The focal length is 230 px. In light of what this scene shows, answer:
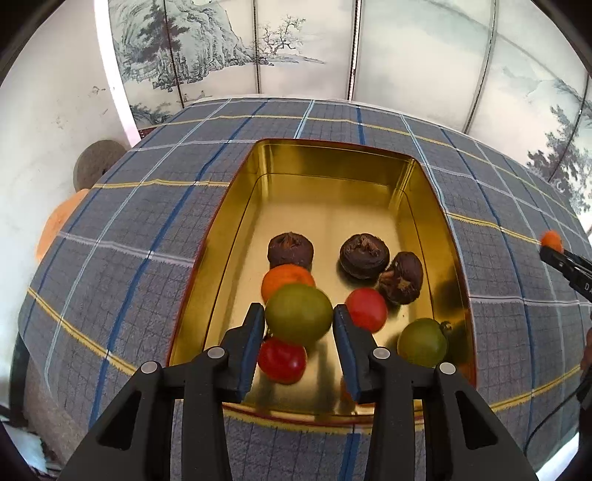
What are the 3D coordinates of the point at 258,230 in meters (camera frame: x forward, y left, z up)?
(0.210, 0.036, 0.019)

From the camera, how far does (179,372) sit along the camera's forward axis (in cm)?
6.8

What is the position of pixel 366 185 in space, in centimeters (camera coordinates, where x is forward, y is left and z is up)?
(24.7, -8.1, 7.5)

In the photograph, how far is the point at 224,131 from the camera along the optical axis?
34.0 cm

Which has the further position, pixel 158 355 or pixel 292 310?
pixel 158 355

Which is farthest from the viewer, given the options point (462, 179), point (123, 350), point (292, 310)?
point (462, 179)

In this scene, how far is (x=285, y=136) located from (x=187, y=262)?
24.3cm

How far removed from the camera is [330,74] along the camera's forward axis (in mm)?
670

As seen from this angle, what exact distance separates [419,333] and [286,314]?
87mm

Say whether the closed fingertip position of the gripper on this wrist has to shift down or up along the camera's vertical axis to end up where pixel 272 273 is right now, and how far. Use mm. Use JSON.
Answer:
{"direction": "up", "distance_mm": 20}

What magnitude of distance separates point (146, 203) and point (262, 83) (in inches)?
38.14

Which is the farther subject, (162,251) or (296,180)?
(296,180)

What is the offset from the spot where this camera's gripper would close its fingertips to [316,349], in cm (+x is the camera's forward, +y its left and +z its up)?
(1.8, -1.4, -3.5)

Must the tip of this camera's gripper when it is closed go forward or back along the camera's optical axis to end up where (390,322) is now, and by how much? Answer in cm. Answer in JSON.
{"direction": "forward", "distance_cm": 2.8}

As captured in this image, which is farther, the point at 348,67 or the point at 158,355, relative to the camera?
the point at 348,67

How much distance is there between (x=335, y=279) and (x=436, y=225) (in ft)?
0.33

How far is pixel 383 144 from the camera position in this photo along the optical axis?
0.32 metres

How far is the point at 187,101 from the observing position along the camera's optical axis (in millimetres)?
986

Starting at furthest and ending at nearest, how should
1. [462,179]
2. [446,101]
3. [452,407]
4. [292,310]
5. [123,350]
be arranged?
[446,101] → [462,179] → [123,350] → [292,310] → [452,407]

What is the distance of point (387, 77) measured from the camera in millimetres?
589

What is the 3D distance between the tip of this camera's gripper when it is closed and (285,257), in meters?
0.05

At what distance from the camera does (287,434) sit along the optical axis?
0.11 m

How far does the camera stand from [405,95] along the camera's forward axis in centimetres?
62.2

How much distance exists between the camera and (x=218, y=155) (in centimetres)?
29.2

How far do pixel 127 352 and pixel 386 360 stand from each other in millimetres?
191

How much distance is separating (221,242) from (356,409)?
0.516 feet

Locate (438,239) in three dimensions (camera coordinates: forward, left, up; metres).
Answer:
(0.163, -0.118, 0.009)
